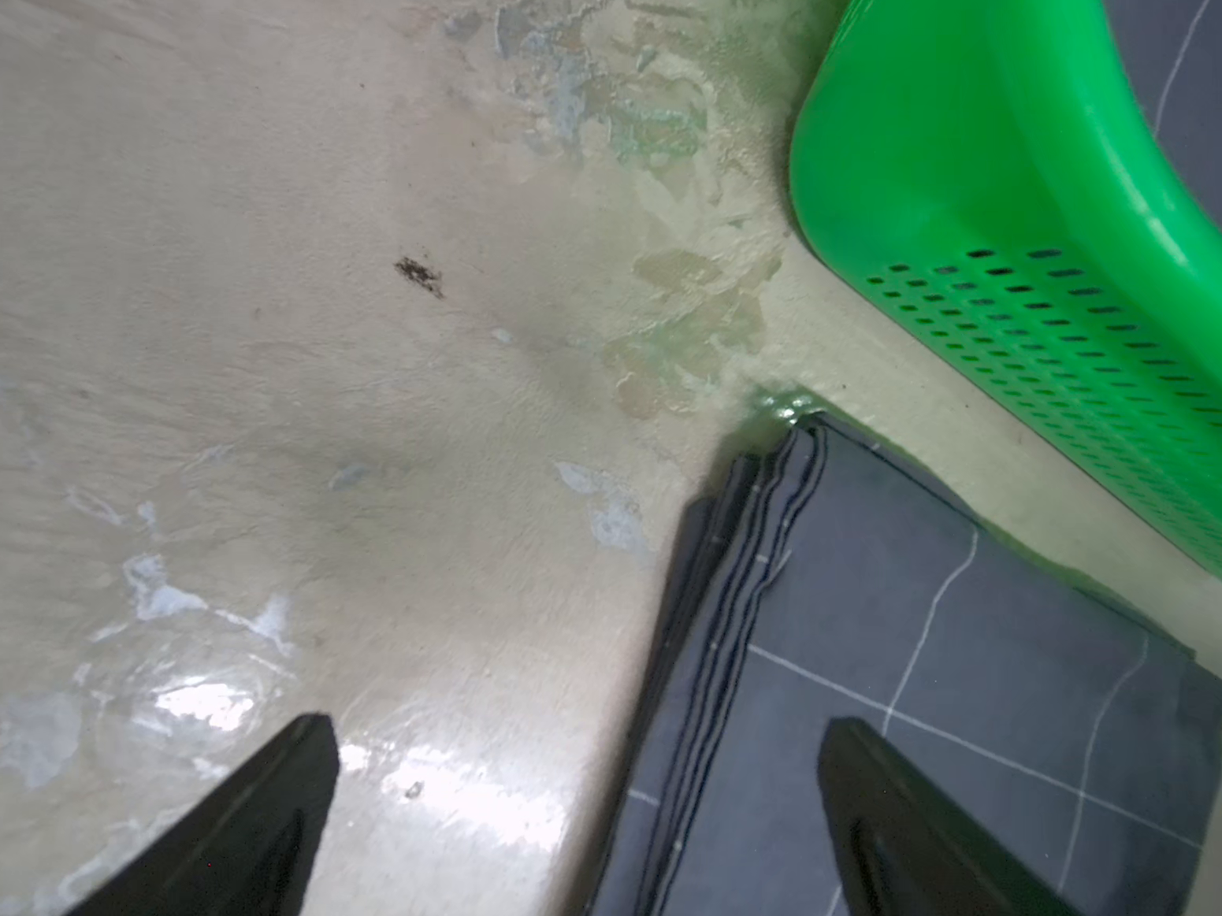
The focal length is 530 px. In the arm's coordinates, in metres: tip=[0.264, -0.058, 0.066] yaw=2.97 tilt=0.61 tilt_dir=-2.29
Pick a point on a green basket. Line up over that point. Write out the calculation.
Green basket: pixel (994, 202)
Where the gripper would land: (521, 647)
Gap right in the image ~ 0.081 m
Gap up in the image ~ 0.096 m
Image right, in the arm's axes = (cos(yaw), sin(yaw)) = (cos(2.97), sin(2.97)) = (-0.985, 0.171)
Image up, in the arm's axes = (-sin(yaw), cos(yaw)) = (-0.171, -0.985)
Move = gap right * image right + gap up * image up = 0.081 * (-0.985, 0.171) + 0.096 * (-0.171, -0.985) = (-0.096, -0.081) m
Target = tip + move = (0.264, -0.058) + (-0.096, -0.081) = (0.168, -0.139) m
Distance to move = sqrt((-0.096)**2 + (-0.081)**2) = 0.126 m
Lined up already (within 0.02 m)? 0.126 >= 0.02, so no
